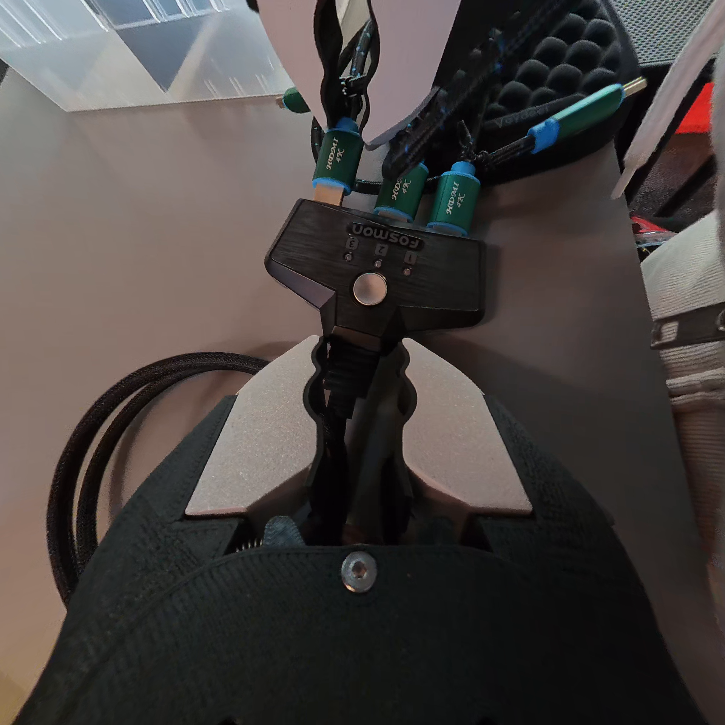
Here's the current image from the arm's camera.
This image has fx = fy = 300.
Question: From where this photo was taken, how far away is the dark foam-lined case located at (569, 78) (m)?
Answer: 0.148

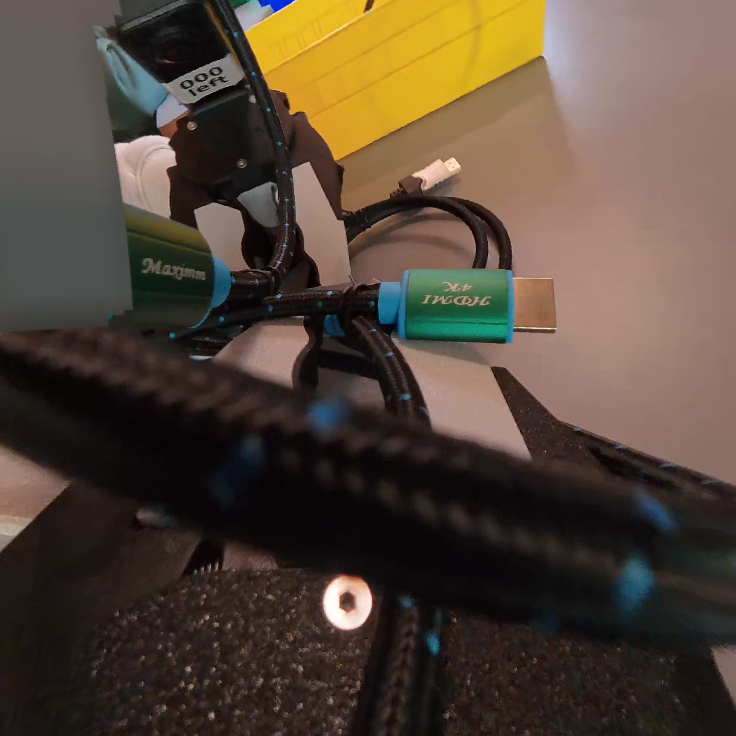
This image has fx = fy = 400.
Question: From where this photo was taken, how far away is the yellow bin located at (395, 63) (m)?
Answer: 0.318

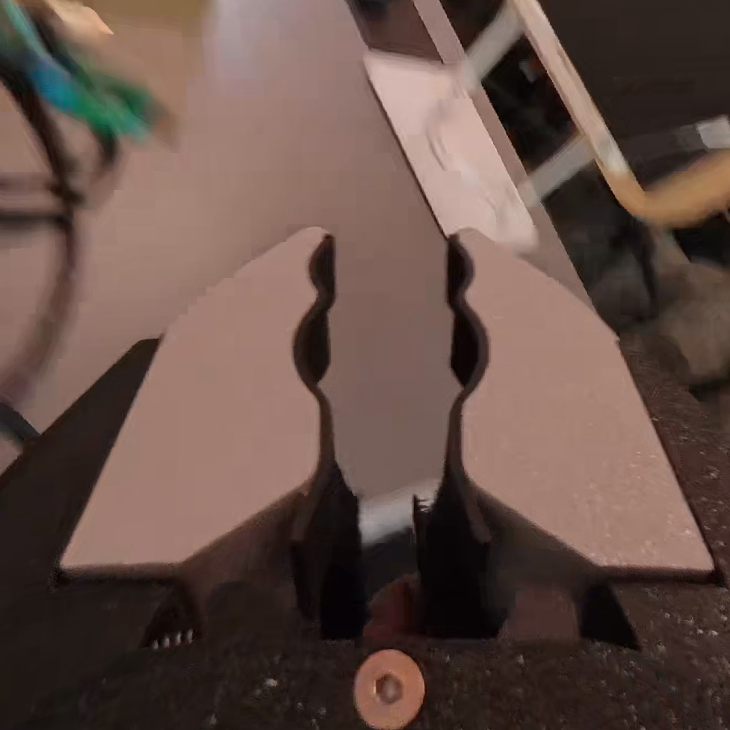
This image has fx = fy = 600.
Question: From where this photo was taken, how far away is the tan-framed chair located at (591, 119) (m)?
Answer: 0.463

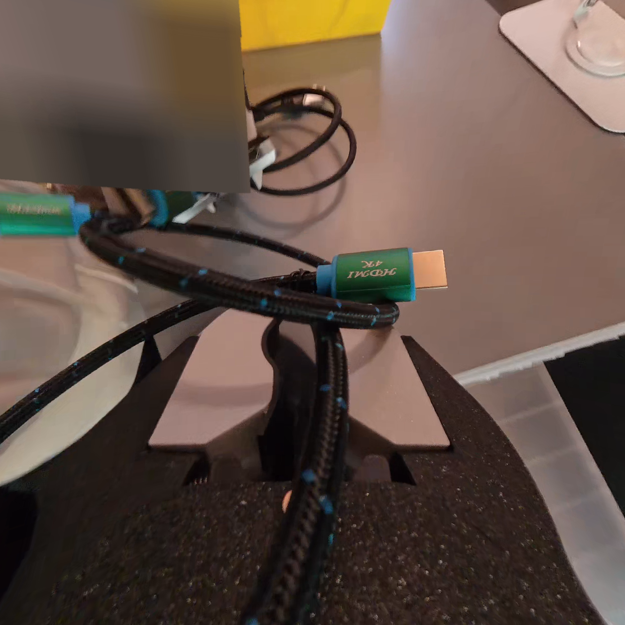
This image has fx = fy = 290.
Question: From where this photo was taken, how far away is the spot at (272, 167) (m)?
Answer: 0.295

